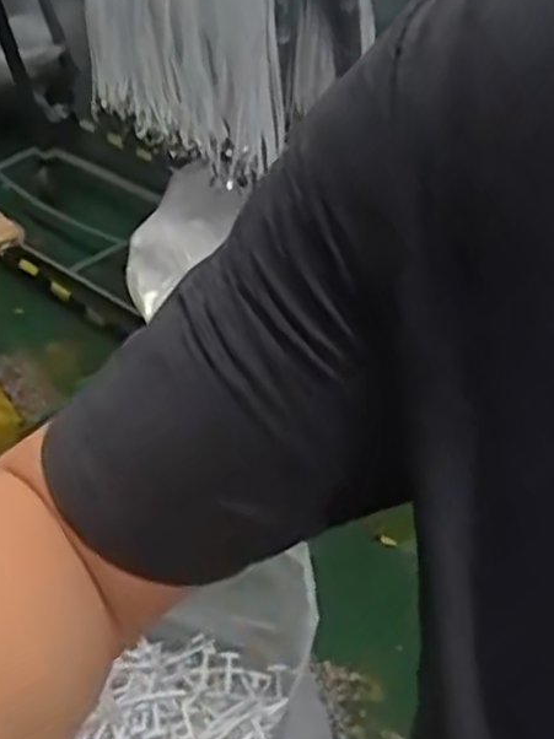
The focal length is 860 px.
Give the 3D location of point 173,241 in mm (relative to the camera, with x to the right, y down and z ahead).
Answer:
(-191, -237, 1583)

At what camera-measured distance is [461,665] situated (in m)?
0.29

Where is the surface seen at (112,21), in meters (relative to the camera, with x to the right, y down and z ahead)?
(-0.285, -0.602, 1.459)

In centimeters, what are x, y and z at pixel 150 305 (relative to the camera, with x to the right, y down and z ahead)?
(-24.2, -12.3, 164.0)

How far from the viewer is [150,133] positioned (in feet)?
4.97

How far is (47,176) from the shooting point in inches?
101.64

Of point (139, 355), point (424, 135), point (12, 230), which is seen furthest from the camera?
point (12, 230)

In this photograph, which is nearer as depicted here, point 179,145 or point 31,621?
point 31,621

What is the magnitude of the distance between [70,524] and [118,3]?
133.1 centimetres

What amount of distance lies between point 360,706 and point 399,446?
115.3cm

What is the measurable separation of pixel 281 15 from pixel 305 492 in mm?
1171

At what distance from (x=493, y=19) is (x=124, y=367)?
17.4 centimetres

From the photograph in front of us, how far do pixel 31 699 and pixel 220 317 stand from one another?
0.14 m

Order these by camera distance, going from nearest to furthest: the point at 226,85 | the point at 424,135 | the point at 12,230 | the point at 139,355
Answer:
the point at 424,135 < the point at 139,355 < the point at 12,230 < the point at 226,85

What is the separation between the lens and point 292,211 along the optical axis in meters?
0.28

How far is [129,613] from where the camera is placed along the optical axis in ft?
1.10

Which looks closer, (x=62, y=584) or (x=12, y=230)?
(x=62, y=584)

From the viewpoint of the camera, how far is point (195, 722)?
2.794 ft

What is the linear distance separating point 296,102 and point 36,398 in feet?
2.85

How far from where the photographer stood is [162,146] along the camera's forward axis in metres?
1.52

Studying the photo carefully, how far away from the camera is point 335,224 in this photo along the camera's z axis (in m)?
0.26

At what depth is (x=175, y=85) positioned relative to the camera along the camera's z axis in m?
1.47

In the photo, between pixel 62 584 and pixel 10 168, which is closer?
pixel 62 584
